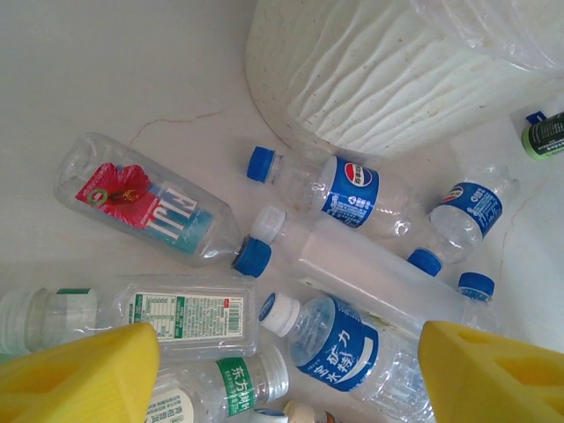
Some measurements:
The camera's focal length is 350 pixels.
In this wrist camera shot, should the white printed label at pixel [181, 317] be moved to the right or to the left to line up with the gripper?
right

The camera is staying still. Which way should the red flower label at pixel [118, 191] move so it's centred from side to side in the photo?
right

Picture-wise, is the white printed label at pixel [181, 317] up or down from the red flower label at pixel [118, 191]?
down

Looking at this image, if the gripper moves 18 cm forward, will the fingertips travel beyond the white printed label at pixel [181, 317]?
Yes

